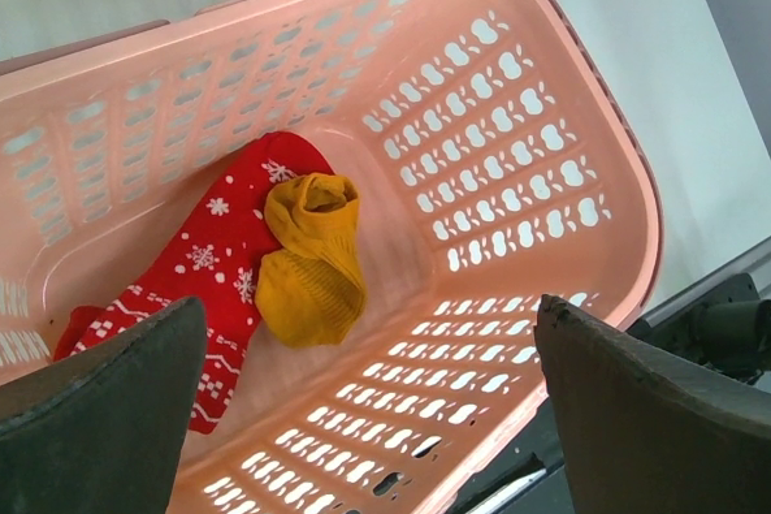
Is the pink basket @ (550, 162)'s pixel x-coordinate greater than half the image width?
Answer:
Yes.
If the pink basket @ (550, 162) had to be moved to sit on the centre marker, should it go right or left?
Answer:
Left.
